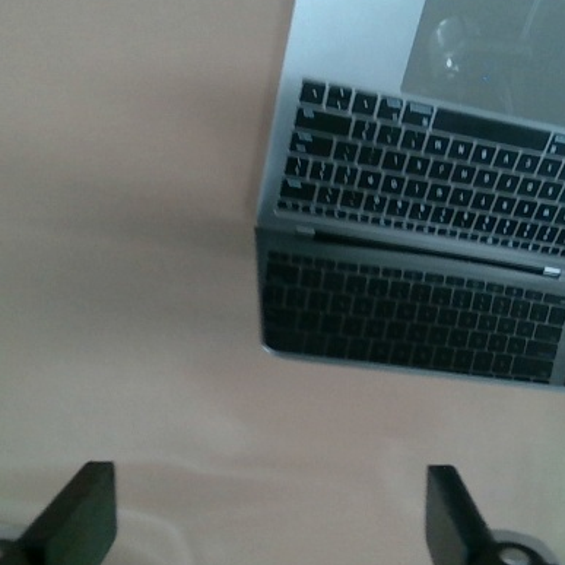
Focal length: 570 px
tcp to the laptop @ [479, 170] along the approach axis, how far
Report lengths in mm. No need to be exact. Leave out the unit.
283

What is the lateral distance, with direction, from the gripper tips to the laptop @ [479, 170]? Report lengths in mm. No need to be exact. Leave out the unit. Positive means left.
-142

Teleop question: on the wrist feed, do I drive up or down to aim at the laptop @ [479, 170]?
up

